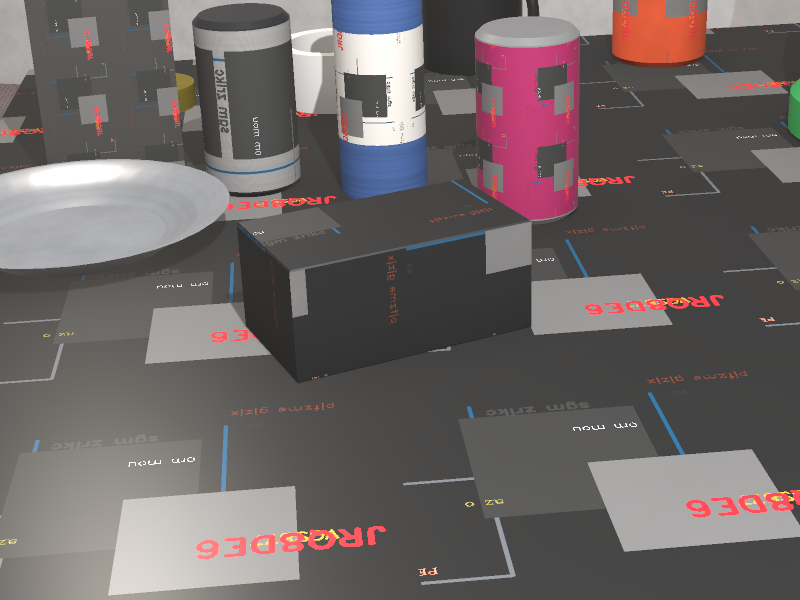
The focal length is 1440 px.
distance the plate seen at (100,214) and the box seen at (385,277)
(Unit: centimeters)
30.4cm
From where this photo was taken, how far away is the plate seen at (100,214), in centimeters?
96.5cm
Camera-to-box seen at (385,277) range, in centimeters?
73.5cm
